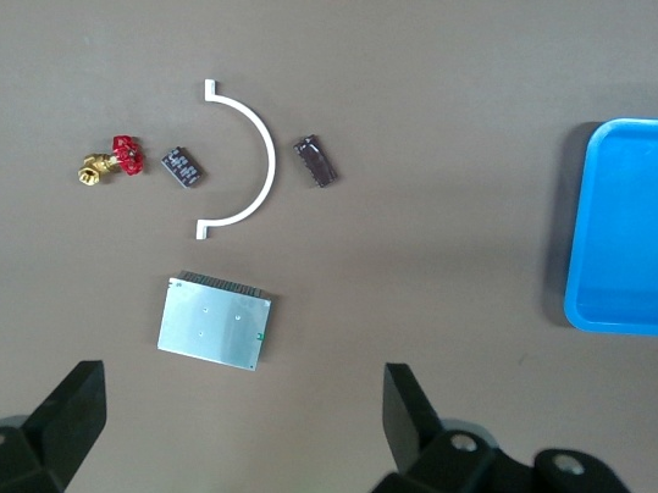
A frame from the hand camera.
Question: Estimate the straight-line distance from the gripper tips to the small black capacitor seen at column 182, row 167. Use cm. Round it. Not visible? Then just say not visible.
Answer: 44 cm.

